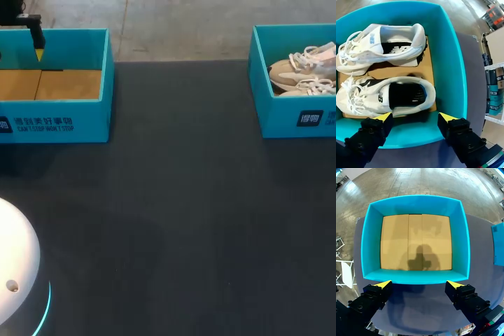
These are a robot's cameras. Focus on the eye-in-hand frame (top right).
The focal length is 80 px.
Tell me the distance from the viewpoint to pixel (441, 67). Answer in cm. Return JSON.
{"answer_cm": 20.0}

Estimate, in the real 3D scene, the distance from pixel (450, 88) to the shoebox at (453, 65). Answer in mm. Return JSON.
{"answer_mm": 50}

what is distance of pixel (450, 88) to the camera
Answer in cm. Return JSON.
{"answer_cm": 17.1}

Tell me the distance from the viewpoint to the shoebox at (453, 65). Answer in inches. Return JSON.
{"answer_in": 5.9}

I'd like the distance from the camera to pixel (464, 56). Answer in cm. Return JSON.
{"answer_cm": 30.1}

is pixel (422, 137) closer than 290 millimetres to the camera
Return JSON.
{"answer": true}

